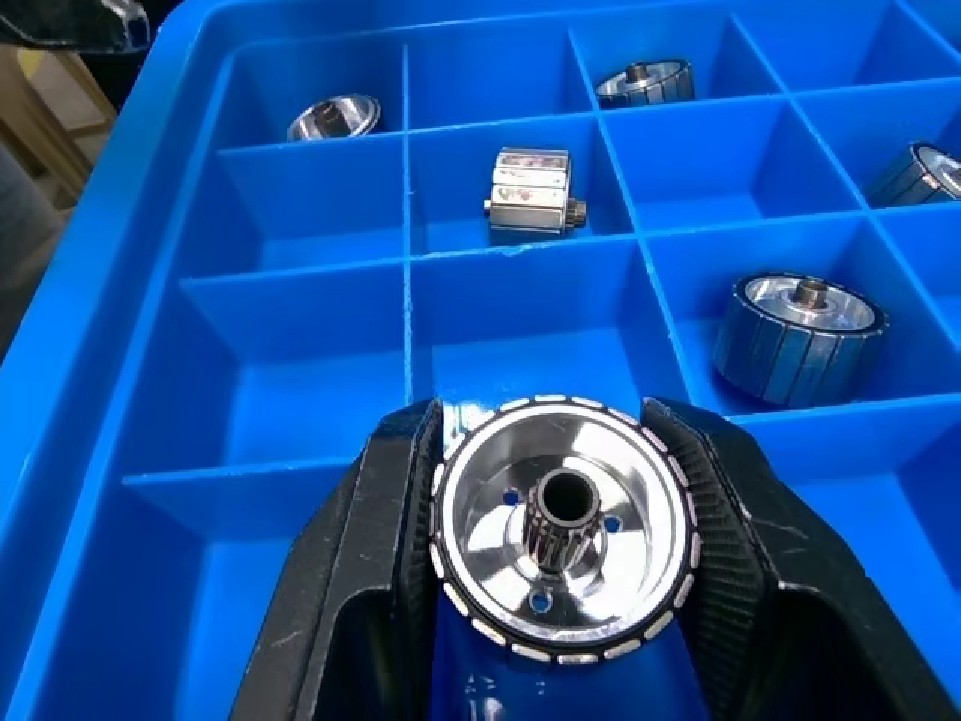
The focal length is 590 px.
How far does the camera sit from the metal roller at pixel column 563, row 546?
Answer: approximately 73 millimeters
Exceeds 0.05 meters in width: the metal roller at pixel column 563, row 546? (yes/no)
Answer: no
